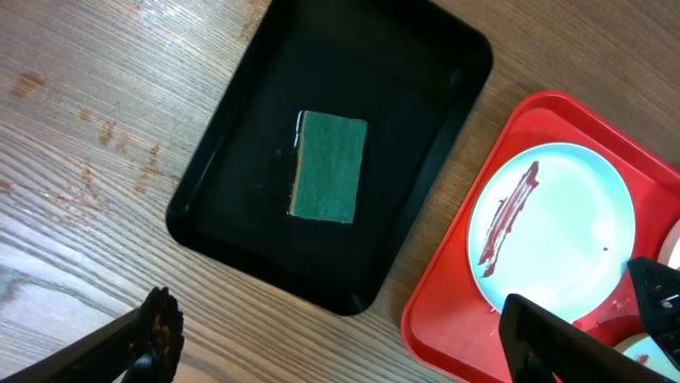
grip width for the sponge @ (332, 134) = 5.3cm
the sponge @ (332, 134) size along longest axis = 8.7cm
